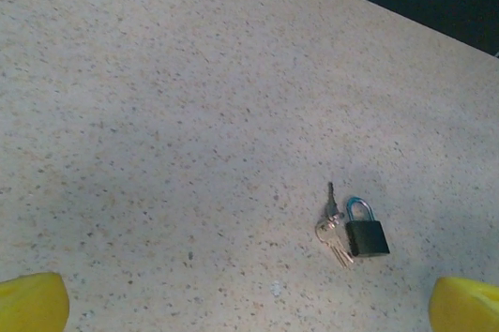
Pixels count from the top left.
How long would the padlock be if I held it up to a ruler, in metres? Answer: 0.053 m
